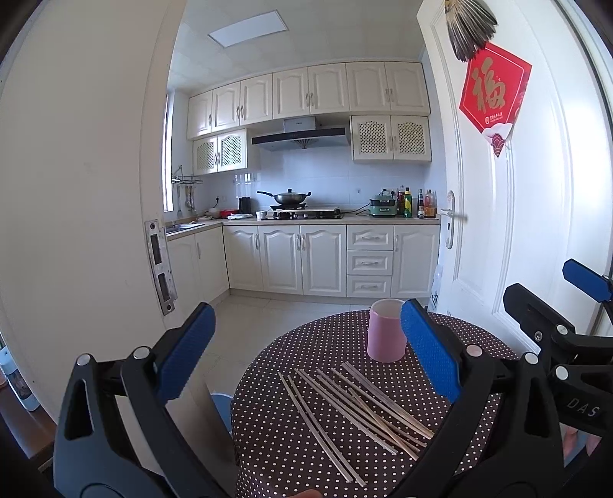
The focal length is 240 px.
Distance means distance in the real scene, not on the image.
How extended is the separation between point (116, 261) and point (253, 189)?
2.547m

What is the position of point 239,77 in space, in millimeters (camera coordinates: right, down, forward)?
(-744, -1716, 2057)

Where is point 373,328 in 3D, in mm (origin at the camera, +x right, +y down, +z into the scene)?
(126, 178, 422)

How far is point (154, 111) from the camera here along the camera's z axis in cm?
27.1

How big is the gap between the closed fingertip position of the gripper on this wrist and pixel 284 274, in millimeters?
2124

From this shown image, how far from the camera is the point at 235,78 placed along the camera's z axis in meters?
2.061

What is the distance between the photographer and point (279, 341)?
512 mm

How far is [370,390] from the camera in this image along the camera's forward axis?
0.339 metres

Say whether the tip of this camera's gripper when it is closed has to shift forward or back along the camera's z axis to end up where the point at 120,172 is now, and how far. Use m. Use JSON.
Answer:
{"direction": "forward", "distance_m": 0.099}

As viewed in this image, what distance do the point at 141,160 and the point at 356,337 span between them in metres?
0.551

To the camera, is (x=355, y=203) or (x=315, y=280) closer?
(x=315, y=280)

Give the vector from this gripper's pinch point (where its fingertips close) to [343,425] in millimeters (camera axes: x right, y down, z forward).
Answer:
(53, 251, 141)

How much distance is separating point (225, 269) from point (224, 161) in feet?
3.881

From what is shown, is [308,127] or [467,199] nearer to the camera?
[467,199]

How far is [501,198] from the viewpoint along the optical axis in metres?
0.532

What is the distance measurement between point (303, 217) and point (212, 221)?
3.020 ft

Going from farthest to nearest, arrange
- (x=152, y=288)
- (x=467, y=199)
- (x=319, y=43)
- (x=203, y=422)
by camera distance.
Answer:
(x=319, y=43) > (x=467, y=199) > (x=203, y=422) > (x=152, y=288)

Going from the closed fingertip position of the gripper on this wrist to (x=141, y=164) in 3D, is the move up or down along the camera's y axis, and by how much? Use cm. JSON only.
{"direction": "up", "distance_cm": 13.8}

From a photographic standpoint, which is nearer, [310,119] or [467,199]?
[467,199]

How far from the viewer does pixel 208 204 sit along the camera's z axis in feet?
9.299

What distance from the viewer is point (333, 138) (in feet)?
6.566

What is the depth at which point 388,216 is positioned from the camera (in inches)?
79.31

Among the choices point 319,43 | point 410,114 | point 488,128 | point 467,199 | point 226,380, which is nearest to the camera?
point 488,128

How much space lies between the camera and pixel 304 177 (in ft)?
8.219

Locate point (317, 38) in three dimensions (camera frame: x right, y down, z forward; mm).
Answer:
(69, -1626, 1432)

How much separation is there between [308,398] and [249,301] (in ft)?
6.580

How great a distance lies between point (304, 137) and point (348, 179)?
26.74 inches
